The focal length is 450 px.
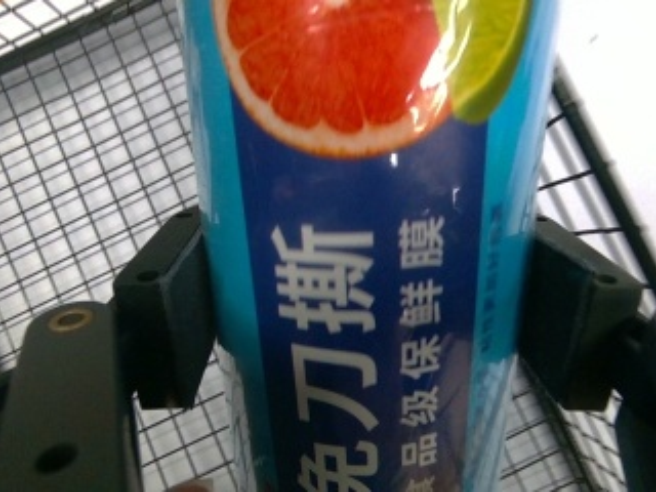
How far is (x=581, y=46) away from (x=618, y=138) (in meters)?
0.043

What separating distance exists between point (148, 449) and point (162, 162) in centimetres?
12.0

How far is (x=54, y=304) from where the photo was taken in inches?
7.42

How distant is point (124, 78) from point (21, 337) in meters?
0.119

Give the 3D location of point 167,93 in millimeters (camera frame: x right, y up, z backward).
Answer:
(-70, 66, -192)

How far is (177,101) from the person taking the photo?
0.192 meters

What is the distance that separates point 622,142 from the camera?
0.187 meters

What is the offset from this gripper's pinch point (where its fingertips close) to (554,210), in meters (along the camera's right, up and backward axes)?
(0.085, 0.017, -0.073)

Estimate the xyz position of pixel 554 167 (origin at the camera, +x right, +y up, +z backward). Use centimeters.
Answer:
(9.5, 3.3, -18.7)

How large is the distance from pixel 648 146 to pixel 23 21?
26.8cm

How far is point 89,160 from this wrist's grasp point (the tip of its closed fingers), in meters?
0.143

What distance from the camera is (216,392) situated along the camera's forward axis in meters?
0.185

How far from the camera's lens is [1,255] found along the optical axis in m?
0.189

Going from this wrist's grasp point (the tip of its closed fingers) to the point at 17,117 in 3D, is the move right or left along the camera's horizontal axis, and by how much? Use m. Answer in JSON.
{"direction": "left", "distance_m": 0.145}

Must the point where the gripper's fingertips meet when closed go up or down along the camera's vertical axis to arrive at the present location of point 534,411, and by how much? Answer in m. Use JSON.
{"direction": "down", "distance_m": 0.064}

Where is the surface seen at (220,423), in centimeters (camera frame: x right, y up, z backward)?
(-4.4, -7.3, -18.4)

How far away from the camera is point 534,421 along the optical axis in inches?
6.99

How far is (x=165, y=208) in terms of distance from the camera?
0.189 meters

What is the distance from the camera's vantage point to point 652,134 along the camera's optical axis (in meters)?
0.187

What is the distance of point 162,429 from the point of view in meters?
0.183

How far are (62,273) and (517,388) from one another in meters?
0.195
